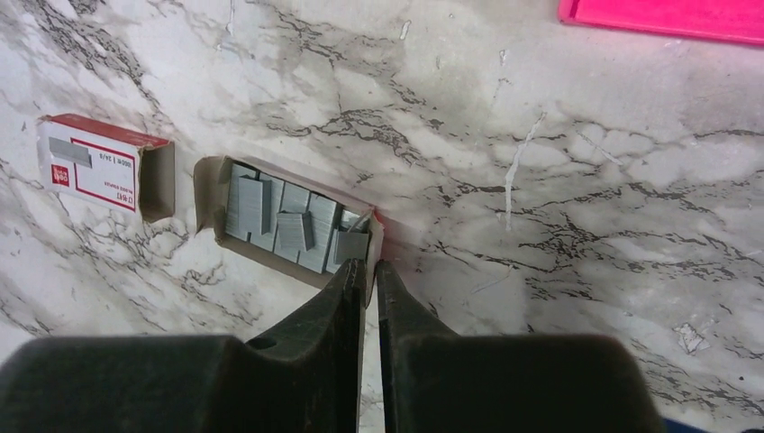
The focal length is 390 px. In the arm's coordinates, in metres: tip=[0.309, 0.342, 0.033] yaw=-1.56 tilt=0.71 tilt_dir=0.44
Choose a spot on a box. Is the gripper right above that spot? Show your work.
Box: pixel (107, 164)
Going straight down, the gripper lands at: (385, 254)
Offset right in the picture: about -0.132 m
Offset up in the picture: about 0.035 m
Picture right, in the arm's axes = (cos(yaw), sin(yaw)) = (cos(-1.56), sin(-1.56)) = (0.011, -1.000)
Picture up, in the arm's axes = (-sin(yaw), cos(yaw)) = (1.000, 0.011)
Move = offset right * picture right + offset up * picture up = -0.132 * (0.011, -1.000) + 0.035 * (1.000, 0.011) = (0.034, 0.132) m
New position = tip + move = (0.309, 0.342) + (0.034, 0.132) = (0.343, 0.474) m
Length of the move = sqrt(0.034^2 + 0.132^2) = 0.136 m
Lined up (within 0.02 m)? 0.136 >= 0.02, so no
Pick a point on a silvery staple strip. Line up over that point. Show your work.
Silvery staple strip: pixel (72, 152)
Going straight down, the gripper lands at: (385, 254)
Offset right in the picture: about -0.156 m
Offset up in the picture: about 0.041 m
Picture right, in the arm's axes = (cos(yaw), sin(yaw)) = (cos(-1.56), sin(-1.56)) = (0.011, -1.000)
Picture up, in the arm's axes = (-sin(yaw), cos(yaw)) = (1.000, 0.011)
Move = offset right * picture right + offset up * picture up = -0.156 * (0.011, -1.000) + 0.041 * (1.000, 0.011) = (0.039, 0.156) m
New position = tip + move = (0.309, 0.342) + (0.039, 0.156) = (0.348, 0.498) m
Length of the move = sqrt(0.039^2 + 0.156^2) = 0.161 m
Lined up already (within 0.02 m)? 0.161 >= 0.02, so no
